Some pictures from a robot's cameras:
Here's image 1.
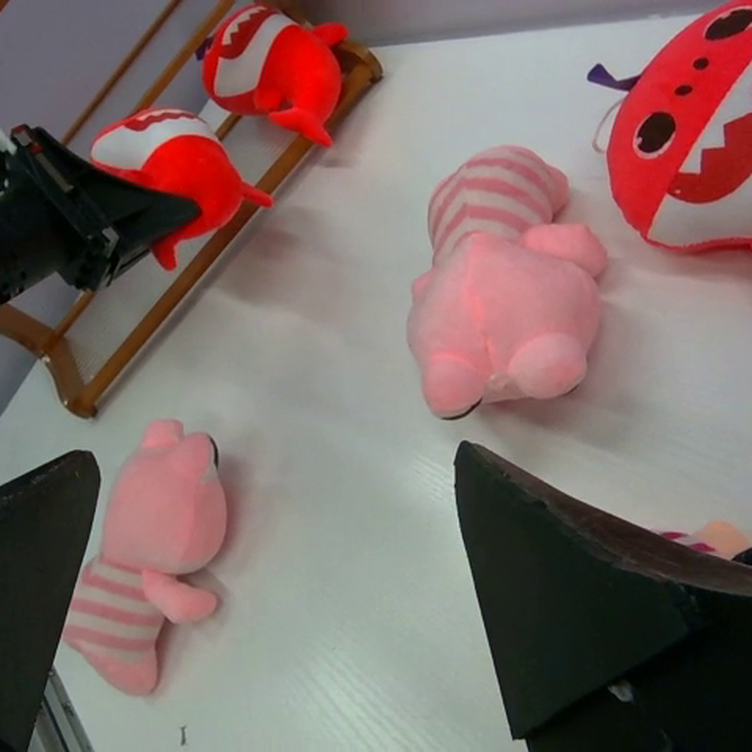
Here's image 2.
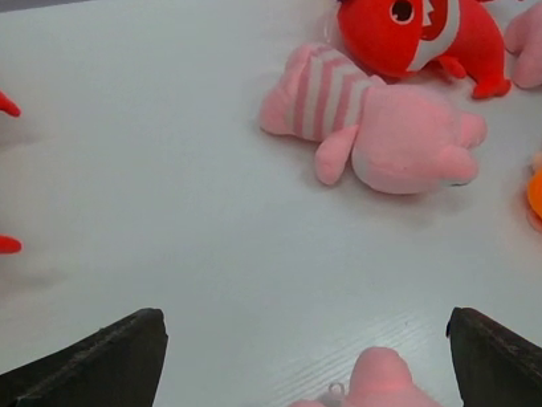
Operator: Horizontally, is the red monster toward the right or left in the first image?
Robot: Right.
